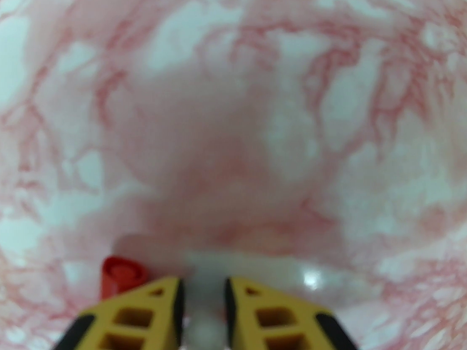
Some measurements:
Operator: Going from the top of the image toward the bottom, which do you get to later: the small pale cylindrical pen cap @ (205, 331) or the short red plastic pen cap @ (120, 275)?
Robot: the small pale cylindrical pen cap
Operator: If the short red plastic pen cap @ (120, 275) should be pushed toward the small pale cylindrical pen cap @ (205, 331), do the fingers go on its left or right side in the camera image?
Robot: left
Operator: A horizontal line sweeps up the photo from the bottom edge. Which of the small pale cylindrical pen cap @ (205, 331) or the short red plastic pen cap @ (120, 275) does it touch first?
Robot: the small pale cylindrical pen cap
Operator: Which of the two gets the smaller horizontal pixel coordinate, the small pale cylindrical pen cap @ (205, 331) or the short red plastic pen cap @ (120, 275)?
Robot: the short red plastic pen cap
